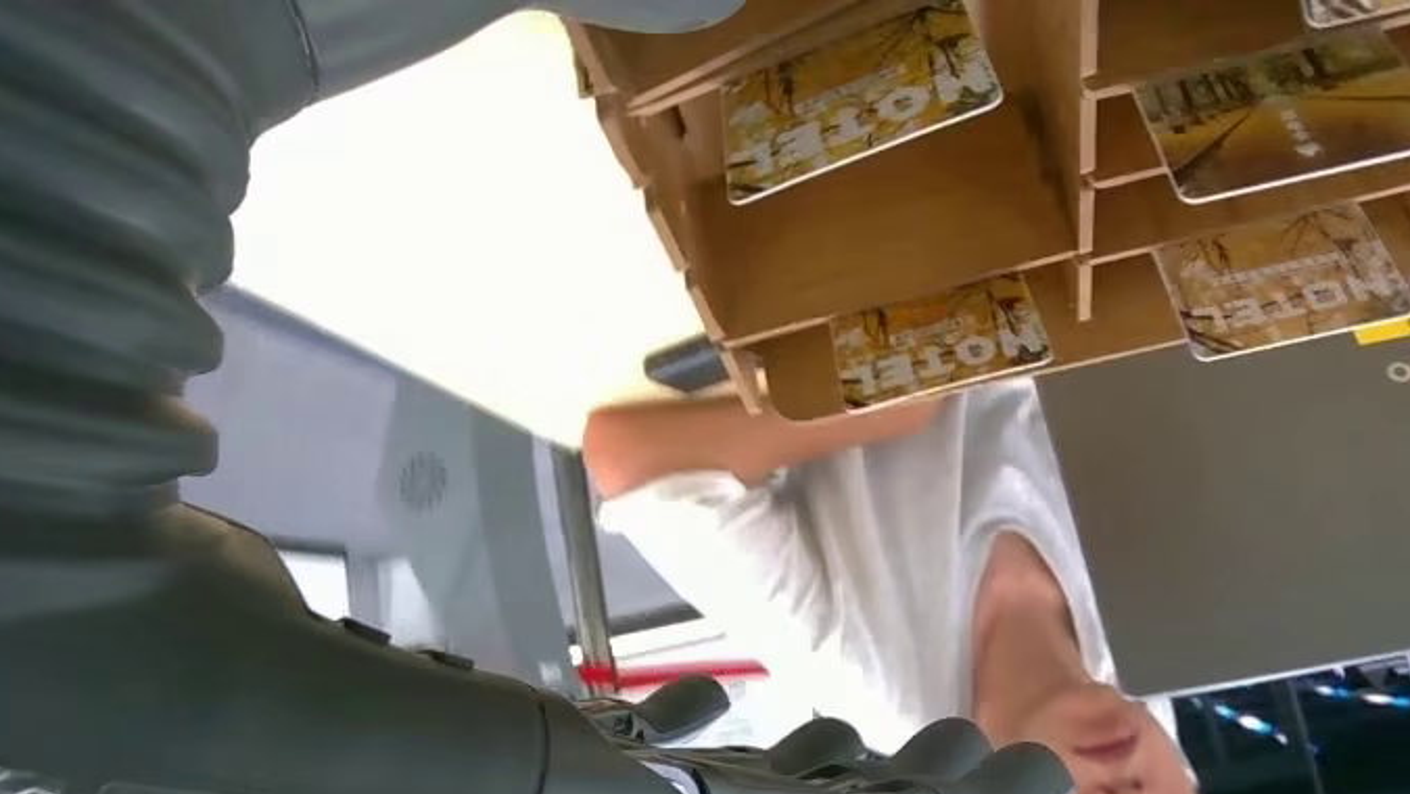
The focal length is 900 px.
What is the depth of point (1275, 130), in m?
0.173
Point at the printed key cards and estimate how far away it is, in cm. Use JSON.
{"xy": [865, 97], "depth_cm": 16.5}
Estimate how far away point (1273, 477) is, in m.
0.373
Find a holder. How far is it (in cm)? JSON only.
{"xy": [926, 207], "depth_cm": 23.2}
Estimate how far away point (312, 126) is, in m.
0.297
